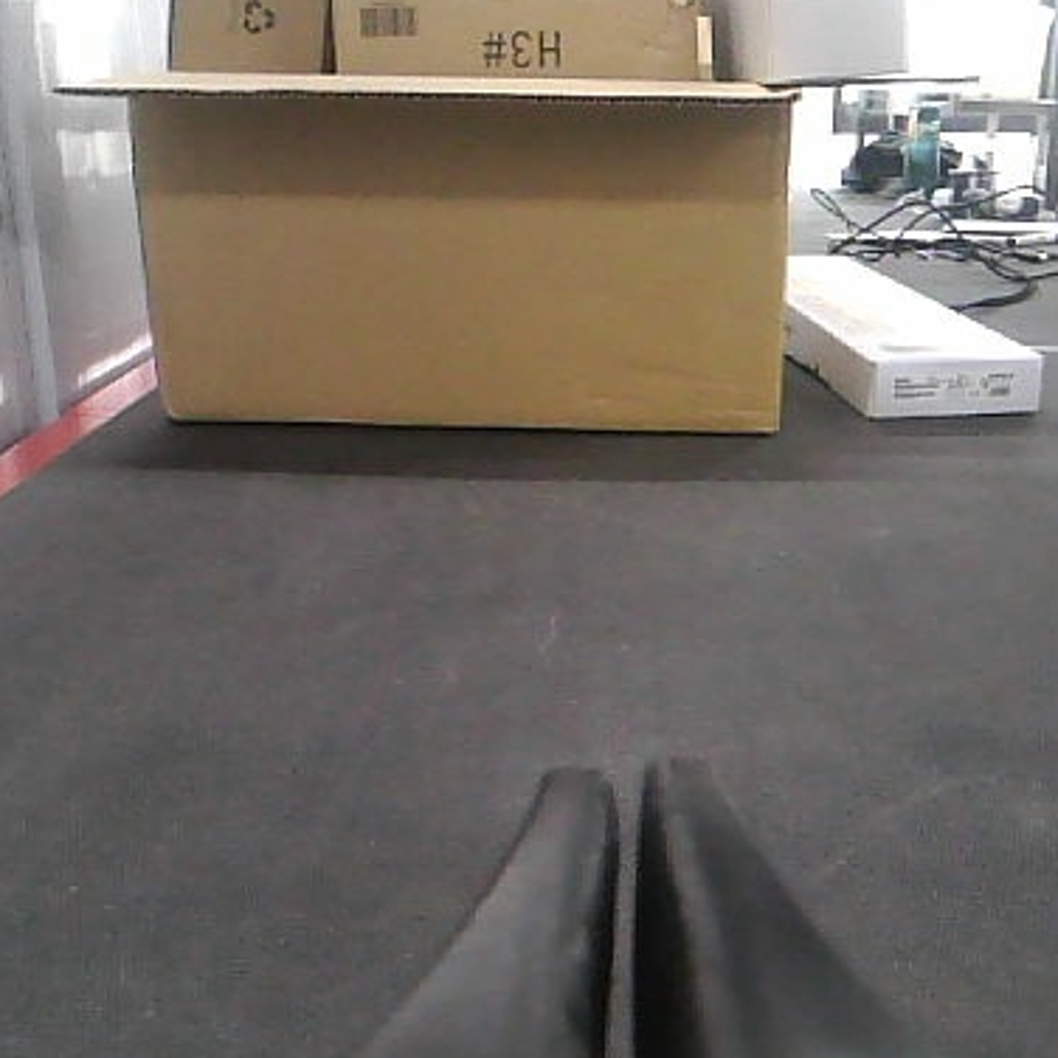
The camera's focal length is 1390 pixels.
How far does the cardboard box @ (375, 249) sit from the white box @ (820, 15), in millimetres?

331

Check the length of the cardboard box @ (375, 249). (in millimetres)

435

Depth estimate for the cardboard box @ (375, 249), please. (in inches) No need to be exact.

38

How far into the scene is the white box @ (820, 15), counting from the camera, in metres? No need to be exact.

0.85

